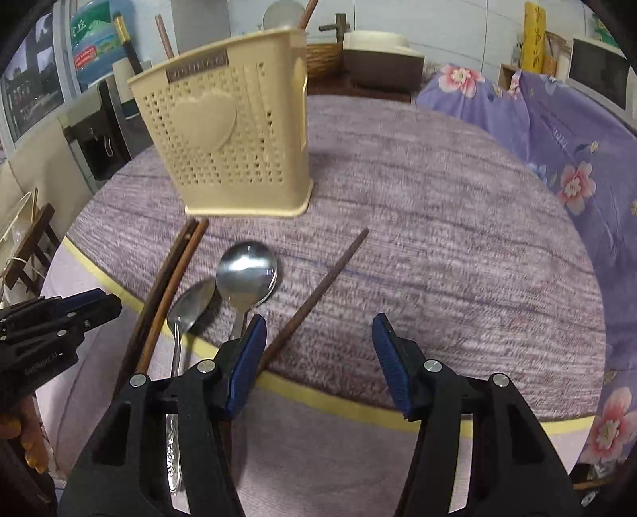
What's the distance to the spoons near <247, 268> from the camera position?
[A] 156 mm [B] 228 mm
A
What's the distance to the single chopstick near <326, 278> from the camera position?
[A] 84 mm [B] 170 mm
B
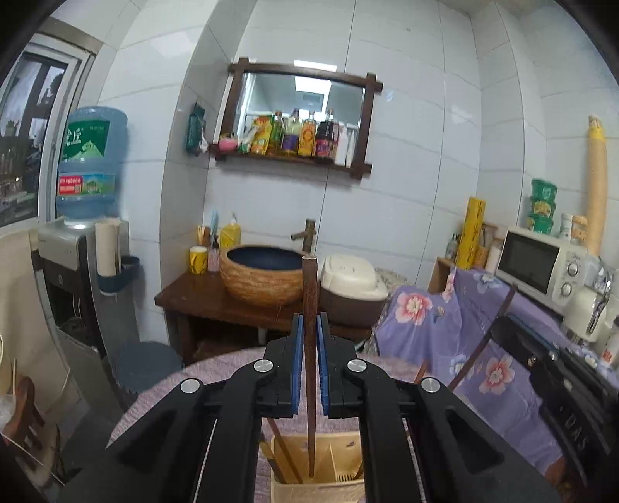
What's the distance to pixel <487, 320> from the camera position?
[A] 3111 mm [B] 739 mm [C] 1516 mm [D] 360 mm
B
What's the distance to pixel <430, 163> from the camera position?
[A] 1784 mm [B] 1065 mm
B
